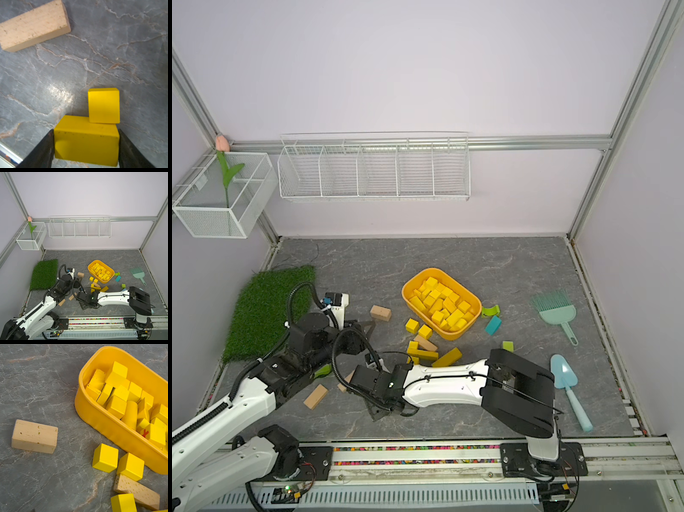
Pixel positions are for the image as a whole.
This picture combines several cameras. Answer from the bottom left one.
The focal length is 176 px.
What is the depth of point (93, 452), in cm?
29.9
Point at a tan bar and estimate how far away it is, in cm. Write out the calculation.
Pixel: (135, 492)
Opposite edges: (115, 480), (159, 504)
Span in pixels = √((159 - 115)² + (504 - 480)²) = 50 px
True span ≈ 7.9 cm
Depth = focal length × true span / span in pixels = 176 × 7.9 / 50 = 27.8 cm
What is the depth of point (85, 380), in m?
0.333
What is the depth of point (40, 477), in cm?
24.9
